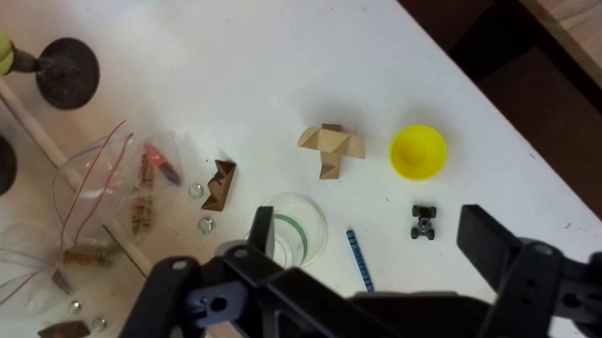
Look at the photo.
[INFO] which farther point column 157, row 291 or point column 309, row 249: point column 309, row 249
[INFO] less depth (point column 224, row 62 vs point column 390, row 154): point column 390, row 154
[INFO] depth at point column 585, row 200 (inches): 38.1
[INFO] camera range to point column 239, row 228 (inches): 17.1
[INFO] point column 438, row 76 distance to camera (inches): 15.1
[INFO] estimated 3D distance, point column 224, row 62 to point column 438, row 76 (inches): 10.0
